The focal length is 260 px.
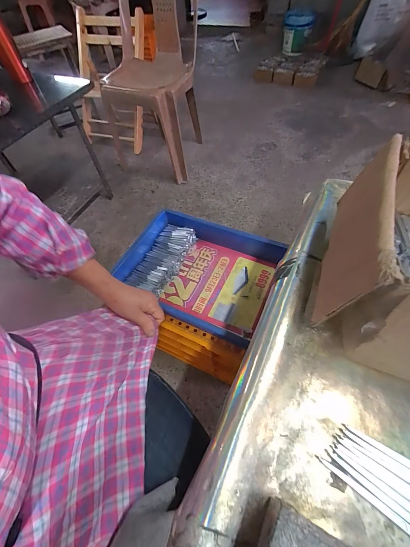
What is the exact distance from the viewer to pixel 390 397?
0.877ft

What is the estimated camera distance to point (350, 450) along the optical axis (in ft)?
0.799

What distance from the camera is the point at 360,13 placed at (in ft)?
5.814

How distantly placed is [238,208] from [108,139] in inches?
34.76

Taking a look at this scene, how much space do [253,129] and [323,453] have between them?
1.607m

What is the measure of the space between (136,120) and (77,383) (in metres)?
1.479

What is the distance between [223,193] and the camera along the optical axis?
4.097ft

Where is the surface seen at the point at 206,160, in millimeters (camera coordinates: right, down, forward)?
(6, -614, 1400)

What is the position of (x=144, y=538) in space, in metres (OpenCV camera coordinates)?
(-0.055, 0.243, 0.237)

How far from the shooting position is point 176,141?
1.149m

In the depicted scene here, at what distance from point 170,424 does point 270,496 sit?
0.165 metres

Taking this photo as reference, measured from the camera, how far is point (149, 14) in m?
1.857

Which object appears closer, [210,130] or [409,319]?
[409,319]

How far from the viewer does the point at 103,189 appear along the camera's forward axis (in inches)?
48.67

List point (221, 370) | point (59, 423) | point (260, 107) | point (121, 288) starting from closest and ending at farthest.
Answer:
1. point (59, 423)
2. point (121, 288)
3. point (221, 370)
4. point (260, 107)

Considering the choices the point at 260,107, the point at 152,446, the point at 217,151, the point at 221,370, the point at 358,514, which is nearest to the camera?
the point at 358,514

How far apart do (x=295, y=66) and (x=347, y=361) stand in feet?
7.311

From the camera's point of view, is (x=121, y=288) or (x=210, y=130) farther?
(x=210, y=130)

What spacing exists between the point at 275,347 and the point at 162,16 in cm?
147.9

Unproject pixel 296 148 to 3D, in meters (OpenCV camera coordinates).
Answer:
(0.502, -0.685, 1.406)

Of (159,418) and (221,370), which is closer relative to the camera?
(159,418)

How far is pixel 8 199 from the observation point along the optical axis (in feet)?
1.003

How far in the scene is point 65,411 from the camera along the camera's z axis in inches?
10.87
